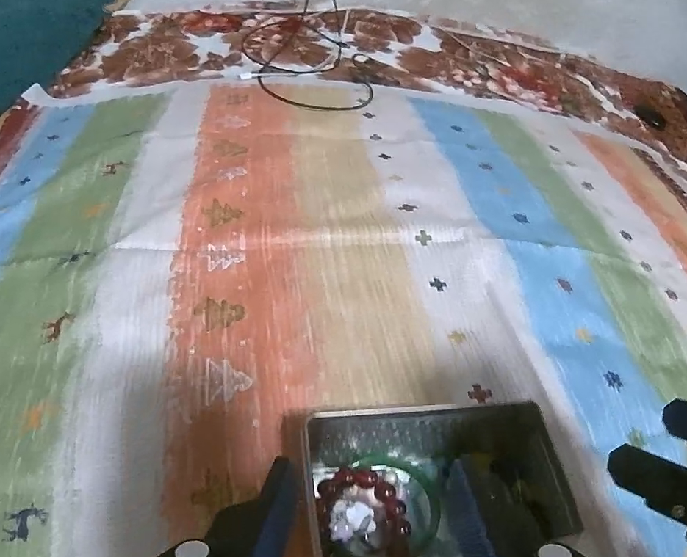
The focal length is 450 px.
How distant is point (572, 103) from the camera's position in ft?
2.86

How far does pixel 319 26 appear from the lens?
34.00 inches

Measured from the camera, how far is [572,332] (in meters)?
0.38

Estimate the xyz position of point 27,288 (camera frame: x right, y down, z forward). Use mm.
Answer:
(-282, -5, 333)

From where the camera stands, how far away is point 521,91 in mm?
855

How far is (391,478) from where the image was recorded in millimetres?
252

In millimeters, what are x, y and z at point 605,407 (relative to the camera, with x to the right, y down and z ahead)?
(218, 100, 318)

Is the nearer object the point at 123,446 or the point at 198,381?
the point at 123,446

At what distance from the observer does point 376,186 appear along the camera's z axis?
496 mm

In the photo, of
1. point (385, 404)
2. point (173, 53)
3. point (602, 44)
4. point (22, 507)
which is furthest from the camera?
point (602, 44)

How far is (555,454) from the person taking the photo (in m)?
0.22

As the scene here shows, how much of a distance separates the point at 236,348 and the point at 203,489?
10.8 cm

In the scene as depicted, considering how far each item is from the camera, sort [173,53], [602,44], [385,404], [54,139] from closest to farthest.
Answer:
[385,404] → [54,139] → [173,53] → [602,44]

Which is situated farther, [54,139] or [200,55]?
[200,55]

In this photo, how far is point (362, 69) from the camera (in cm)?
77.9

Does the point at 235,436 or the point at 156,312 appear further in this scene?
the point at 156,312

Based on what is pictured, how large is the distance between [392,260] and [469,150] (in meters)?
0.29

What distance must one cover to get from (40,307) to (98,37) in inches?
29.42

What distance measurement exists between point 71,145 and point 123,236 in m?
0.25

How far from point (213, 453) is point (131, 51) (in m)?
0.81

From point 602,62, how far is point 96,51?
1.23 metres

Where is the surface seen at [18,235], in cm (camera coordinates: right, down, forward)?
(-33.7, -6.2, 38.2)

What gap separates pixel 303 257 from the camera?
1.309 feet
